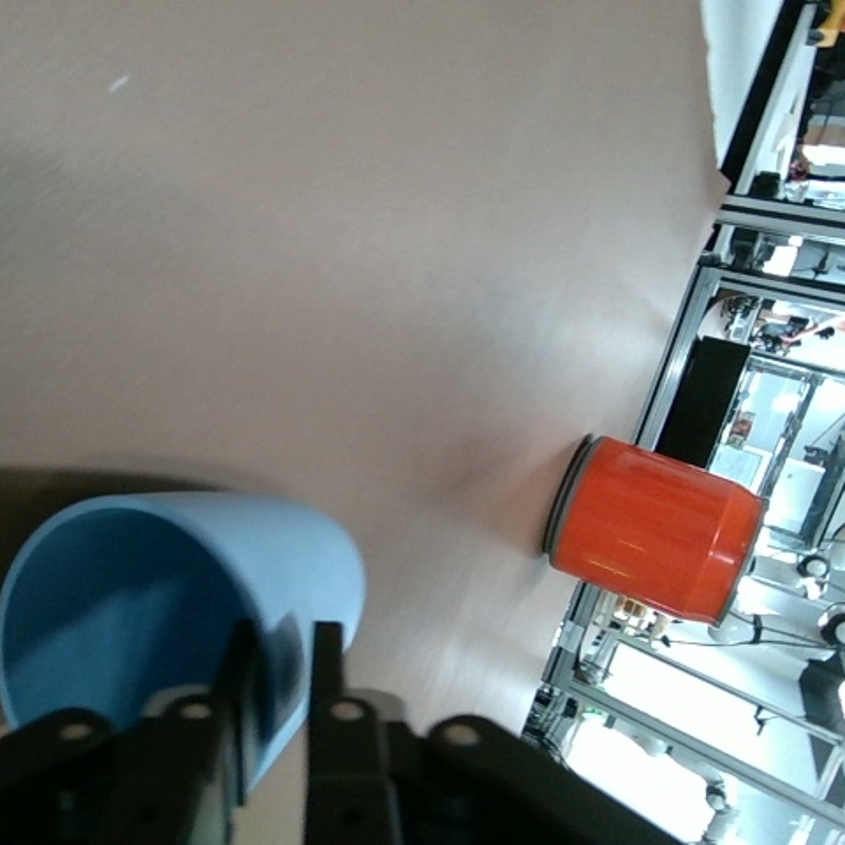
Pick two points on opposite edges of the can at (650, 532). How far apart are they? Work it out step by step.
Physical span ≈ 16.4 cm
Edge pixels: (626, 596), (677, 461)
Span in pixels = √((677 - 626)² + (596 - 461)²) = 144 px
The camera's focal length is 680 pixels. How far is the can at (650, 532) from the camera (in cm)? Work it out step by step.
Distance = focal length × physical span / span in pixels = 680 × 16.4 / 144 = 77.4 cm
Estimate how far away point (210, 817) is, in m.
0.100
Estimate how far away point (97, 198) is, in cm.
16.3
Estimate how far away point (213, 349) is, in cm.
21.6
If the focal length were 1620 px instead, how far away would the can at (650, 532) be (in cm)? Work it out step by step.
Distance = focal length × physical span / span in pixels = 1620 × 16.4 / 144 = 184.5 cm
